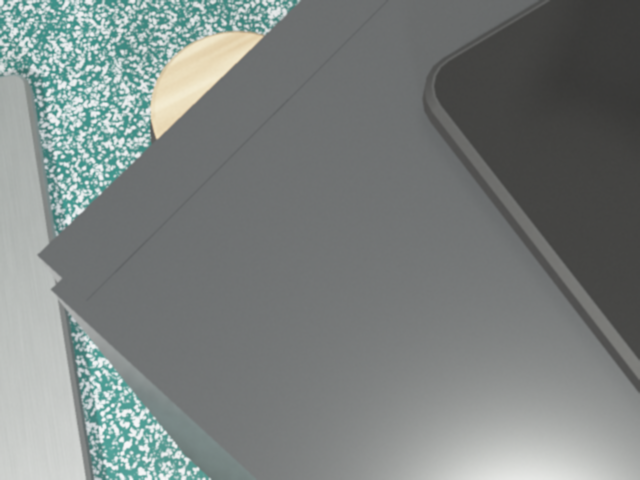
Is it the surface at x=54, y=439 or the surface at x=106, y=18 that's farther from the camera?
surface at x=106, y=18
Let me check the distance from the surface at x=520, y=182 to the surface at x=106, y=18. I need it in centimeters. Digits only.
36.5
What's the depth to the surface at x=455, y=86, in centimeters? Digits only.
23.7
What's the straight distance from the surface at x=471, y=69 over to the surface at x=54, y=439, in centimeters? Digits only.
29.5
